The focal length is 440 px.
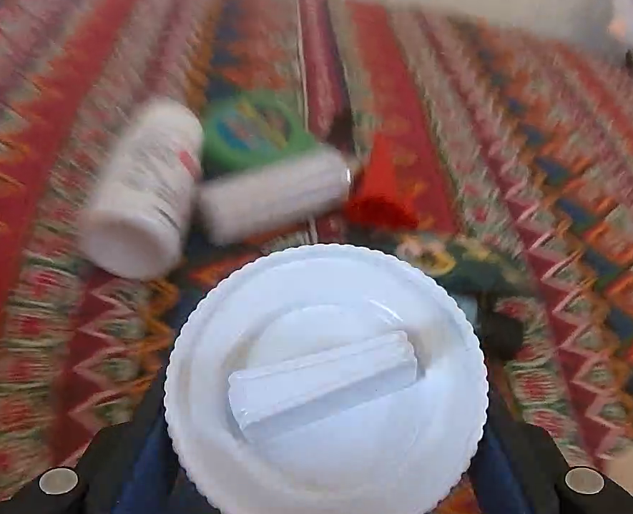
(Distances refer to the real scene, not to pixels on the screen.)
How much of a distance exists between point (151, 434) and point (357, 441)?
43mm

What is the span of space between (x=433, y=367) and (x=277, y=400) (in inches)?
1.29

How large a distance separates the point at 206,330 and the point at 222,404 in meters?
0.016

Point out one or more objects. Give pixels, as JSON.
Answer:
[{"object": "white tube", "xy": [275, 196]}, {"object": "white pill bottle", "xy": [146, 196]}, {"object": "red cone", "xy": [383, 189]}, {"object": "green round tin", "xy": [254, 131]}]

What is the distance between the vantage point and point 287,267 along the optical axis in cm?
9.8

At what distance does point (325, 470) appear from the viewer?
0.268 ft

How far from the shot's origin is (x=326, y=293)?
95mm

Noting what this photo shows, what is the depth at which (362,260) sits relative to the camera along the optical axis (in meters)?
0.098

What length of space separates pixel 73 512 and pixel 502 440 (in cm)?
8.4

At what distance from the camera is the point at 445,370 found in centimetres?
8.9

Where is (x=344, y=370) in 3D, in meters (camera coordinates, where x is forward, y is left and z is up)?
(0.085, -0.005, -0.022)

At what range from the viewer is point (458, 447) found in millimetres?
80

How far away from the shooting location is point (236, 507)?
77 mm

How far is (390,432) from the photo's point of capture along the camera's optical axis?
0.085m

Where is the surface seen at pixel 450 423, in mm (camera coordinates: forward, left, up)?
(83, -27, -34)
